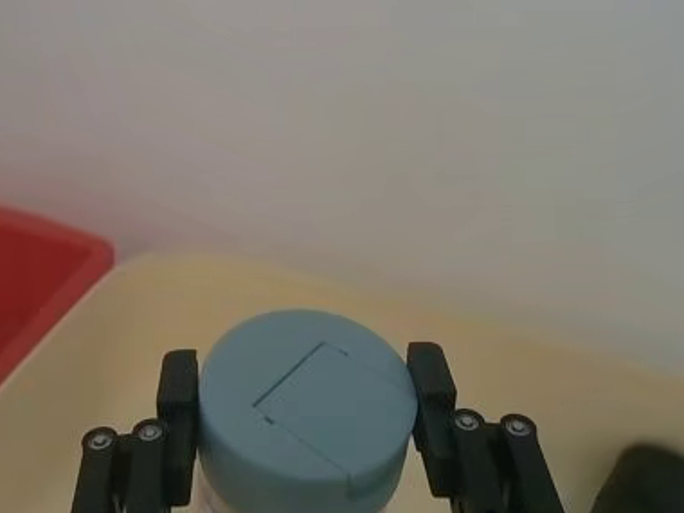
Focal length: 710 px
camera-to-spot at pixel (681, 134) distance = 32.6 cm
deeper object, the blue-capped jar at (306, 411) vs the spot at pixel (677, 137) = the spot at pixel (677, 137)
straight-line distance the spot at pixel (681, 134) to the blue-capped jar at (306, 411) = 24.9 cm
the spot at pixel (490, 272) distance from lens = 39.2 cm
